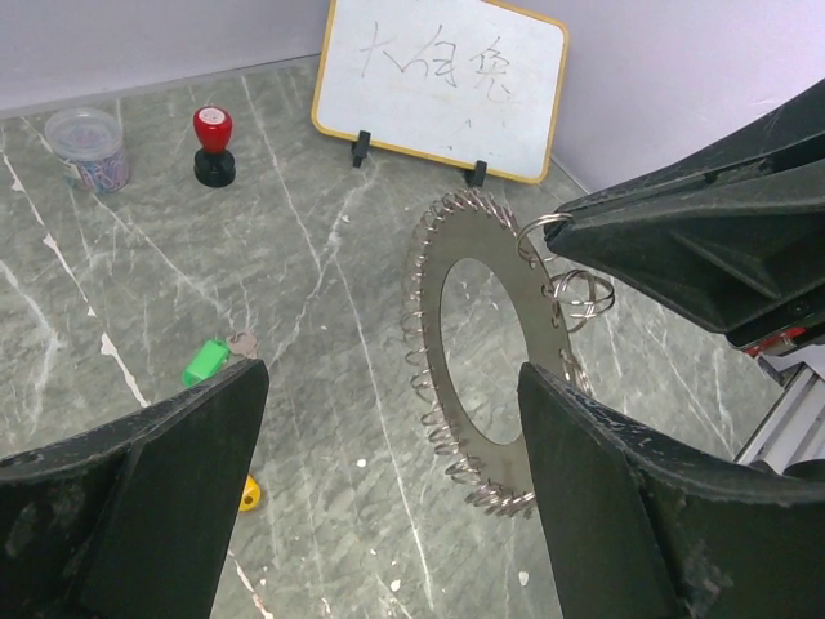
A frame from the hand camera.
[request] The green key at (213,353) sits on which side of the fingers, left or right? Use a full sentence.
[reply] The lateral correction needed for the green key at (213,353) is to the left.
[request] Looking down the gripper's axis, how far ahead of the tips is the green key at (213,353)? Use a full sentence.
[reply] Only counting the approach direction, the green key at (213,353) is forward of the fingertip plane by 6.5 in.
